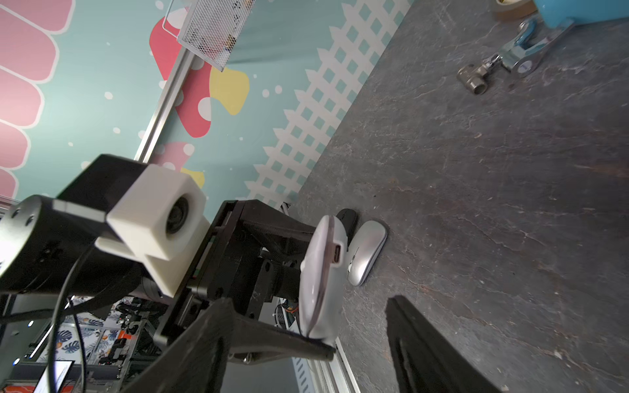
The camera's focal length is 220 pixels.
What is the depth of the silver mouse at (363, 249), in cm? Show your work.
Physical span ≈ 10.9 cm
Edge pixels: (348, 280), (378, 221)
Apparent span = sqrt((378 - 348)^2 + (280 - 221)^2) = 66 px
Depth = focal length * physical span / apparent span = 220 * 10.9 / 66 = 36.3 cm
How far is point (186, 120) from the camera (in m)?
0.576
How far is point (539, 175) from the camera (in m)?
0.245
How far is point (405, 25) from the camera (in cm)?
58.0
